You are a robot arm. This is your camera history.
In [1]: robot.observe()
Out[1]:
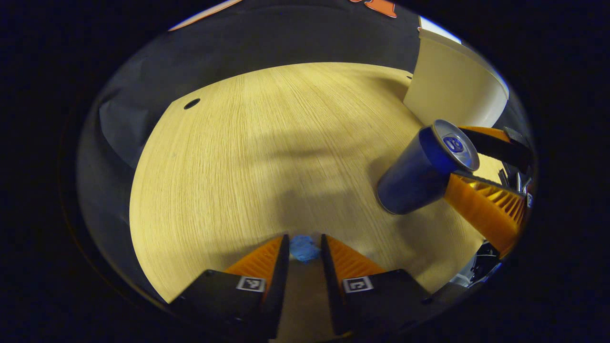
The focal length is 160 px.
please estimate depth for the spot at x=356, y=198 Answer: 17.1 cm
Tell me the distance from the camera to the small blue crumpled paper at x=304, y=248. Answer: 12.8 cm
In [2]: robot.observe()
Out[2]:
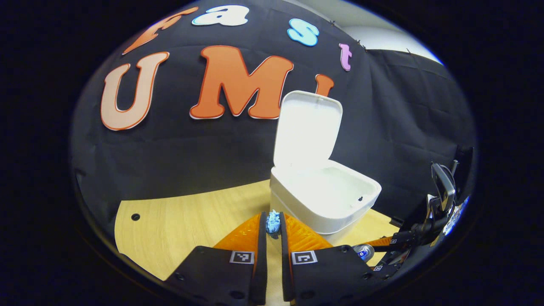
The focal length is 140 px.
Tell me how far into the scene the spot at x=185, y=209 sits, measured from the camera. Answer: 43.3 cm
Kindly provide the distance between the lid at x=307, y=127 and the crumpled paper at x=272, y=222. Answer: 23.8 cm
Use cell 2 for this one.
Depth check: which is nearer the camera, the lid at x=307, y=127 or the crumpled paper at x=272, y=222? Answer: the crumpled paper
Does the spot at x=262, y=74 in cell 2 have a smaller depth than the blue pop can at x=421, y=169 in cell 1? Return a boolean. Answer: false
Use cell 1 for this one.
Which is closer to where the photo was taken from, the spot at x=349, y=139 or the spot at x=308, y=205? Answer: the spot at x=308, y=205
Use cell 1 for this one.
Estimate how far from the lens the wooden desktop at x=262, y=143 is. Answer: 21.2 cm
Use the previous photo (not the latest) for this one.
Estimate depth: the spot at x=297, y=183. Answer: 18.1 cm
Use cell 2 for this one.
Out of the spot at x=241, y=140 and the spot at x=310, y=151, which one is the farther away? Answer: the spot at x=241, y=140
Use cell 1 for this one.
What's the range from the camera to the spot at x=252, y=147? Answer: 20.8 cm
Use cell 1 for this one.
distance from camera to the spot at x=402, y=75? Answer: 40.2 cm
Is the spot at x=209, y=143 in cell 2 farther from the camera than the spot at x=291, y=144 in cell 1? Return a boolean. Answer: true
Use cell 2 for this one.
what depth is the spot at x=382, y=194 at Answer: 63.7 cm
